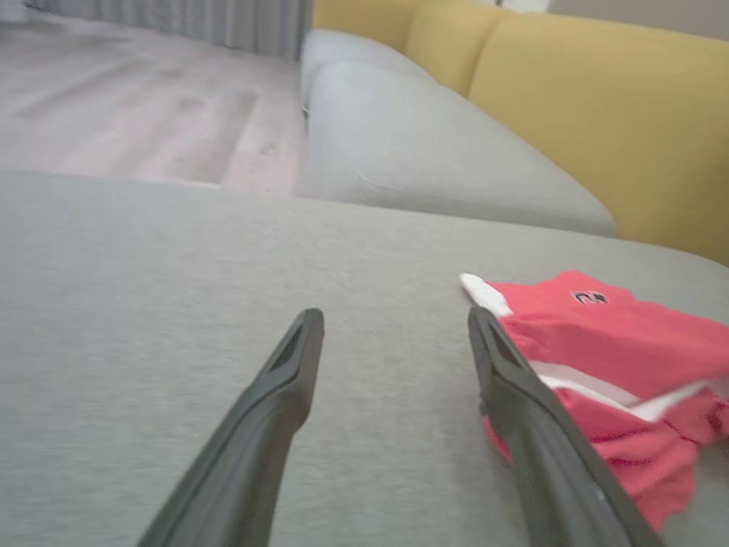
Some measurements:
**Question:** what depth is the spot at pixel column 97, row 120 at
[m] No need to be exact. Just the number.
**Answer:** 1.4

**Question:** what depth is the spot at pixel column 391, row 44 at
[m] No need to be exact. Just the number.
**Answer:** 2.5

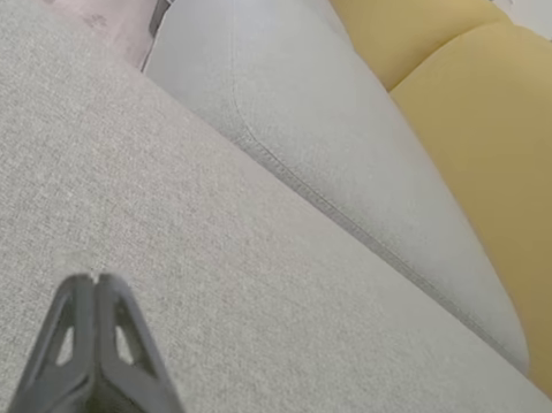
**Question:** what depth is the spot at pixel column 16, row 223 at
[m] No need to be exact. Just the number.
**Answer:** 0.2

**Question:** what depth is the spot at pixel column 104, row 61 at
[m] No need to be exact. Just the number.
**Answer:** 0.4

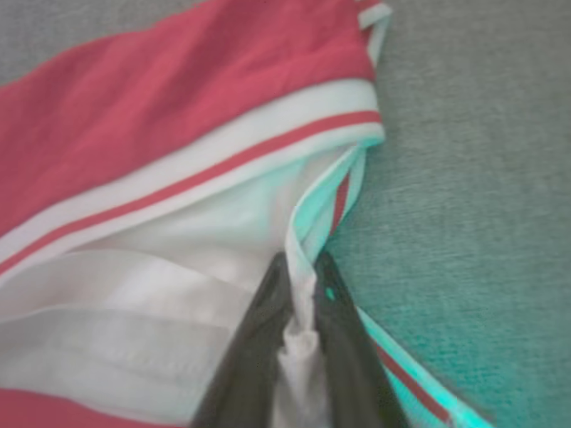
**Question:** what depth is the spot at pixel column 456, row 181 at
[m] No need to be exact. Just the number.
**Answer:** 0.1

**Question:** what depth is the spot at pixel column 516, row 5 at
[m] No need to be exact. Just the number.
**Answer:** 0.1

